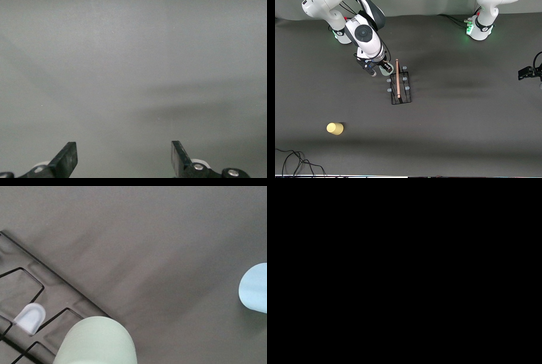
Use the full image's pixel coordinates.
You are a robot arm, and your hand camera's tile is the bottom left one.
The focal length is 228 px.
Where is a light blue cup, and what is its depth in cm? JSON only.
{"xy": [266, 289], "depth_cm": 30.5}
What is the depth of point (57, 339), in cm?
35.7
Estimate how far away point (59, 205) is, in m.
0.310
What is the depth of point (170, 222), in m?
0.324
